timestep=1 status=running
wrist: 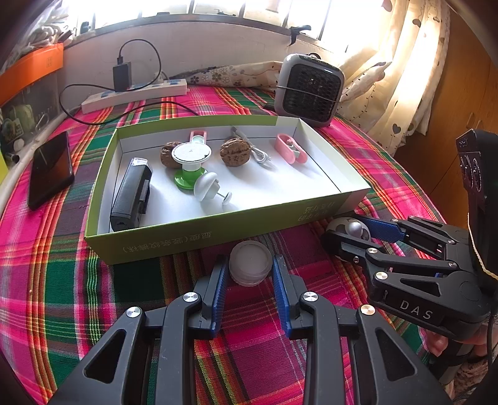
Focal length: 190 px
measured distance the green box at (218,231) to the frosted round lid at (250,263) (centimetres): 2.9
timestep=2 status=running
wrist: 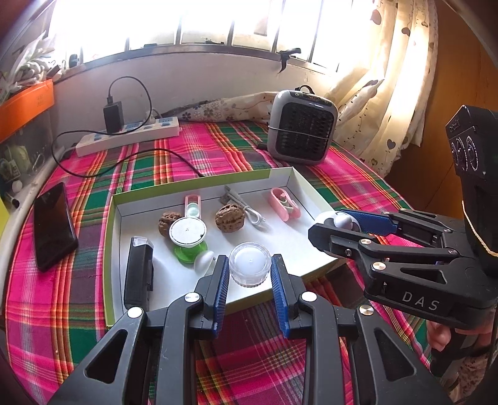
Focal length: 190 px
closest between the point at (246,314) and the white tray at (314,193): point at (246,314)
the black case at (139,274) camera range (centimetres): 13.0
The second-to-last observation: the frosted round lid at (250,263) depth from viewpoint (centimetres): 11.4
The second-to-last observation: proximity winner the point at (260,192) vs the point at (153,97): point at (260,192)
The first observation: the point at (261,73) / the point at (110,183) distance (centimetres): 45.5
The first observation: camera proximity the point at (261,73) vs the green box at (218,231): green box at (218,231)
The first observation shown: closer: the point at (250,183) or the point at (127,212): point at (127,212)
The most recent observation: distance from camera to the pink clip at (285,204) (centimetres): 23.8
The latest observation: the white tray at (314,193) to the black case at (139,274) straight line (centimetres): 21.2
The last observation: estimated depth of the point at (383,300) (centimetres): 6.7
